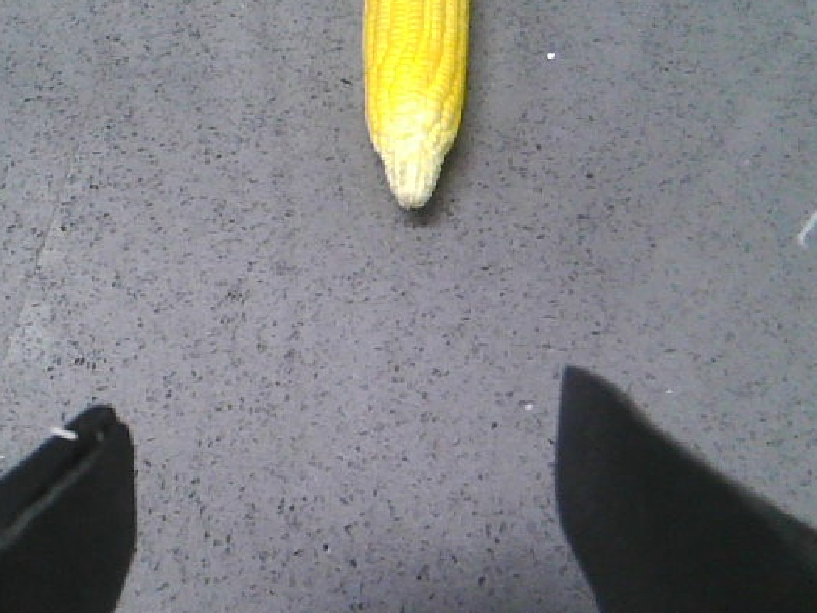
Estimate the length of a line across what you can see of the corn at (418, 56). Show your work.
Physical span ≈ 4.6 cm
Edges: (365, 54), (467, 58)
Span in pixels = √((467 − 365)² + (58 − 54)²) = 102 px
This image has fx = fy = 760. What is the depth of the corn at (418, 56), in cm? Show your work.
Distance = focal length × physical span / span in pixels = 760 × 4.6 / 102 = 34.3 cm
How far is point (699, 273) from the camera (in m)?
0.318
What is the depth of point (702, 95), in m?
0.377
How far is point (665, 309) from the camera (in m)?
0.308
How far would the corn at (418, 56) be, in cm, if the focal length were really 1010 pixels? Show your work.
Distance = focal length × physical span / span in pixels = 1010 × 4.6 / 102 = 45.5 cm
